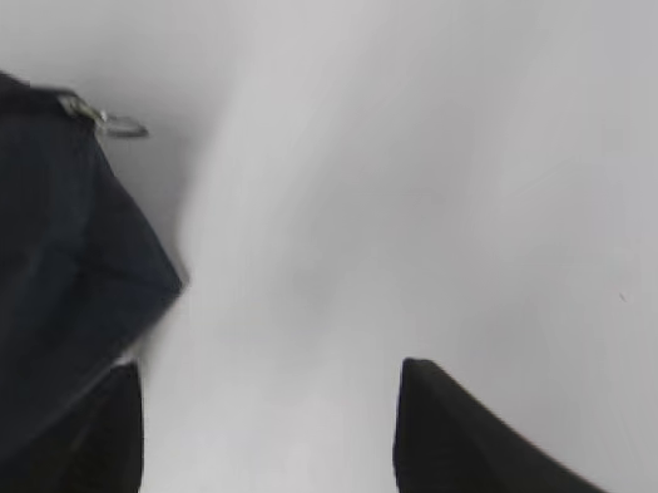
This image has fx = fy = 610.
Q1. How far does the hand have to reach forward to get level with the zip located at [113, 128]? Answer in inches. Reply in plain English.
A1. The zip located at [113, 128]: 10.1 inches.

Q2. left or right of the gripper, the zip located at [113, 128]? Reply in plain English.
A2. The zip located at [113, 128]? left.

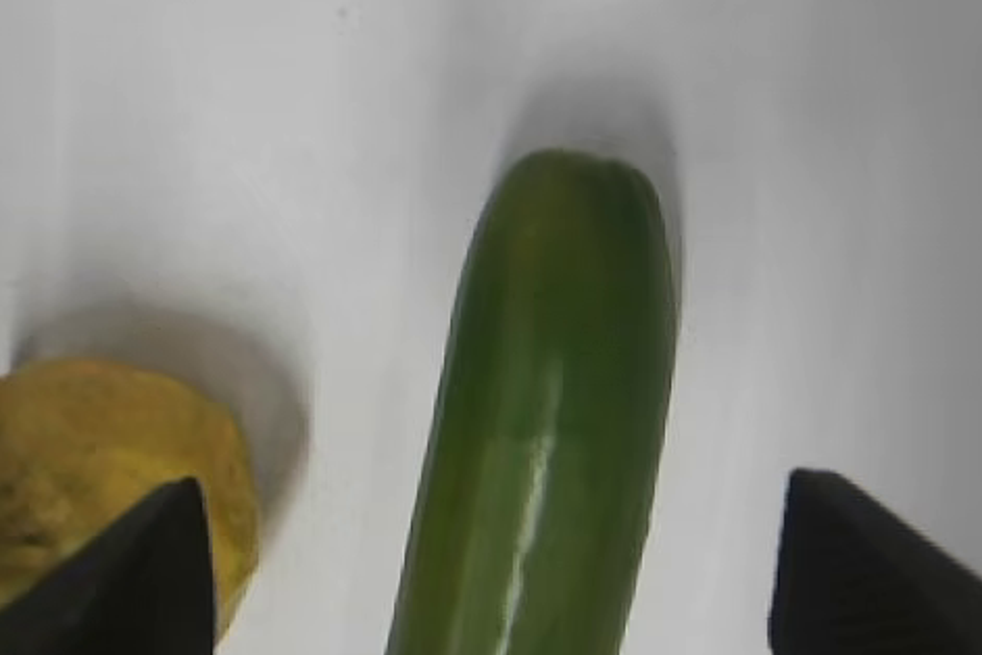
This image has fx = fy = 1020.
Q3. How far does the hand have to reach forward to get level with the cucumber? Answer in inches. Reply in plain English.
A3. The cucumber: 2.3 inches.

Q4. left or right of the gripper, the pear? Reply in plain English.
A4. The pear? left.

